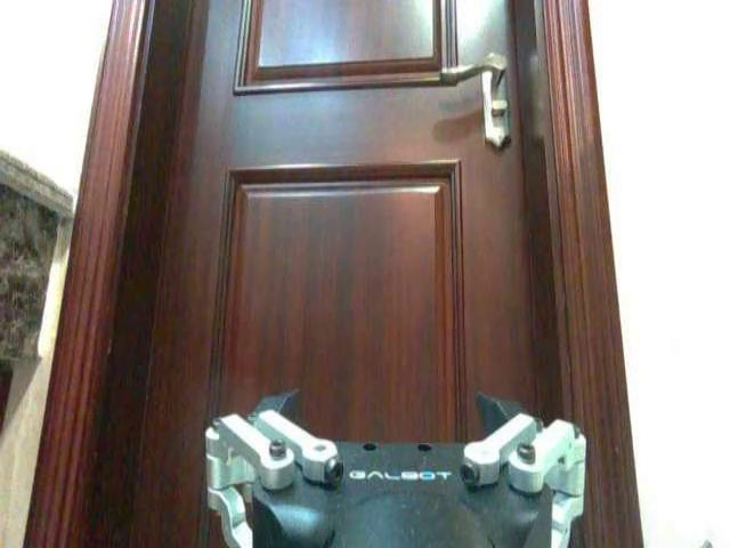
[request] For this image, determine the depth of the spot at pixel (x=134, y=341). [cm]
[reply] 62.1 centimeters.
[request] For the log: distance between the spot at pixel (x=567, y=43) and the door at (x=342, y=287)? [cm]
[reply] 46.6 centimeters.
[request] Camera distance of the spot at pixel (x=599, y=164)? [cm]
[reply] 54.0 centimeters.
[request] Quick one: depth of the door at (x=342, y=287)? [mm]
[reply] 662 millimeters.
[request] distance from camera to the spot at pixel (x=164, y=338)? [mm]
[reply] 668 millimeters.
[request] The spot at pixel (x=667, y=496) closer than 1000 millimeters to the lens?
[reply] Yes.
